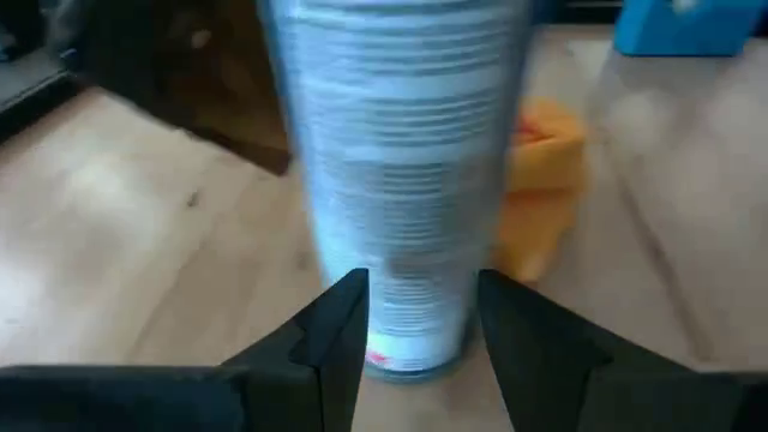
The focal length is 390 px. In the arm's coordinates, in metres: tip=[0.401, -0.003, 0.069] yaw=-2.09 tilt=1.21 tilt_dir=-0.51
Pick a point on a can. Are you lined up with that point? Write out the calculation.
Can: at (401, 66)
Going straight down, the gripper lands at: (416, 413)
Error right in the picture ≈ -0.005 m
Error up in the picture ≈ 0.010 m
Picture right, in the arm's axes = (cos(yaw), sin(yaw)) = (cos(-2.09), sin(-2.09)) = (-0.496, -0.868)
Picture up, in the arm's axes = (-sin(yaw), cos(yaw)) = (0.868, -0.496)
Move = error right × picture right + error up × picture up = -0.005 × (-0.496, -0.868) + 0.010 × (0.868, -0.496) = (0.011, -0.001) m
Goal = tip + move = (0.401, -0.003) + (0.011, -0.001) = (0.412, -0.004) m
Length of the move = √(0.011² + (-0.001)²) = 0.011 m
Lined up (within 0.02 m)? 0.011 < 0.02, so yes
